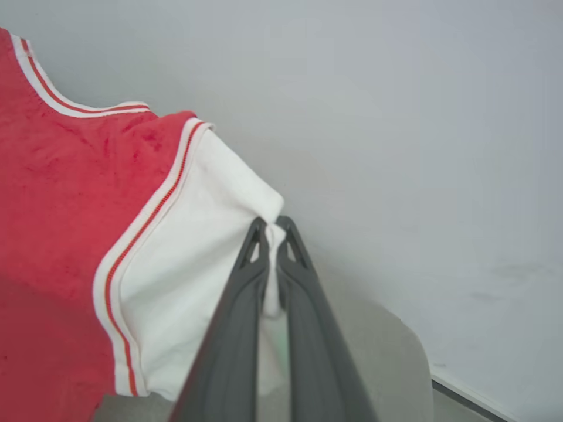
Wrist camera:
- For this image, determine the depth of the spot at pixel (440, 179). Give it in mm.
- Estimated at 469mm.
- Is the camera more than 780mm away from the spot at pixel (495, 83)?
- no
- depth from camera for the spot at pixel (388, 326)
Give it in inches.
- It's roughly 18.3in from the lens.
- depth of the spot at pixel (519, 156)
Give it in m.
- Its depth is about 0.416m.
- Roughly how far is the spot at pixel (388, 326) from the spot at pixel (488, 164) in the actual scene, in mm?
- It's about 294mm.
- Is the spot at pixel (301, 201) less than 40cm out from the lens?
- no
